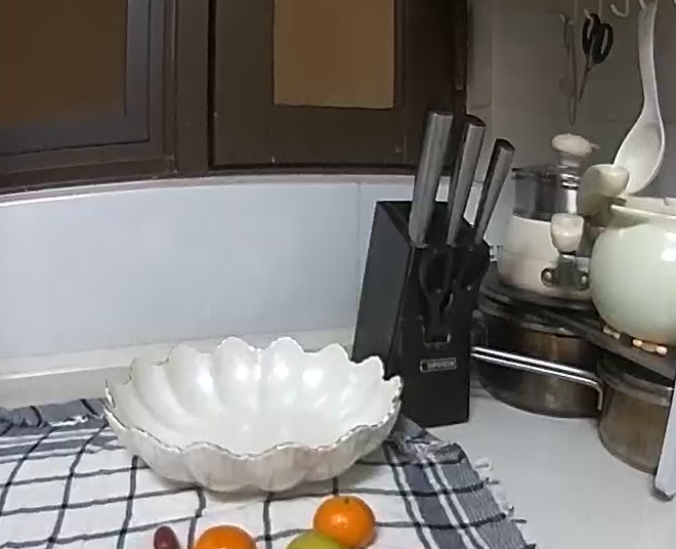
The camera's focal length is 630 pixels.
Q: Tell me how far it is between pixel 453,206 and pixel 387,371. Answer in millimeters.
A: I get 187mm.
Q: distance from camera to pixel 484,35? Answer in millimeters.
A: I'd say 817mm.
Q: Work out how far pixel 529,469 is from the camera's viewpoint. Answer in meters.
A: Roughly 0.56m from the viewpoint.
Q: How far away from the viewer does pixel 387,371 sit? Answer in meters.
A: Around 0.66m.
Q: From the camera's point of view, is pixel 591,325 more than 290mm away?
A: Yes
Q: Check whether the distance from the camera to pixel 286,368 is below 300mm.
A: No
